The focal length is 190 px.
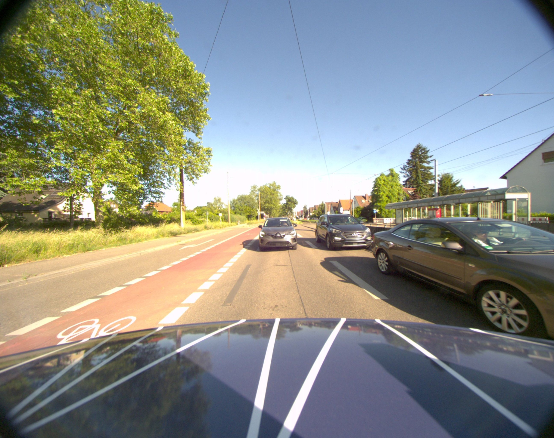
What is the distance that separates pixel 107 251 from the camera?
10001 millimetres

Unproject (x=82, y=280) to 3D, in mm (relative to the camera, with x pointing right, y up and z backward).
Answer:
(-5867, -1784, -5839)

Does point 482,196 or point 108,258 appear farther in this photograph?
point 482,196

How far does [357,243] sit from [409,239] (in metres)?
3.57

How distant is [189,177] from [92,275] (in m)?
13.8

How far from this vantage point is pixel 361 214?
5507 centimetres

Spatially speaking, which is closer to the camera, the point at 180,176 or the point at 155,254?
the point at 155,254

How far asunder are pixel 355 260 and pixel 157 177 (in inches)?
678

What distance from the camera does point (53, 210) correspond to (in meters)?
30.2

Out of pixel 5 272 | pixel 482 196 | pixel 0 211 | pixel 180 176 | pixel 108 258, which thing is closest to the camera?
pixel 5 272

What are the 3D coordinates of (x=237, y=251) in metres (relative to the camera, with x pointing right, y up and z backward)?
(-2.08, -1.55, -9.94)

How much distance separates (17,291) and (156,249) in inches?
226

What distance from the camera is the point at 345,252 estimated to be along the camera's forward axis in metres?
8.67

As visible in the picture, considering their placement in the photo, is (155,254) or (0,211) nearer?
(155,254)

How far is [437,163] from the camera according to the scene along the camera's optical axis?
31.3 meters

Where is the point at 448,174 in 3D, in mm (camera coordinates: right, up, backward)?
(45124, 12311, -51482)

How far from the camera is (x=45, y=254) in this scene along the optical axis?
7993mm

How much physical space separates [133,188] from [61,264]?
5584 mm

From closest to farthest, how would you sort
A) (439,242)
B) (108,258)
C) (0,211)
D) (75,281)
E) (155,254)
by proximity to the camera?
(439,242) → (75,281) → (108,258) → (155,254) → (0,211)

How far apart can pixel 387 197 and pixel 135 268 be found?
47.5 meters

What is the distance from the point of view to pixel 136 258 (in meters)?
9.08

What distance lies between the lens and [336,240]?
8310mm

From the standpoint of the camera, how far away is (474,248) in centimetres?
371
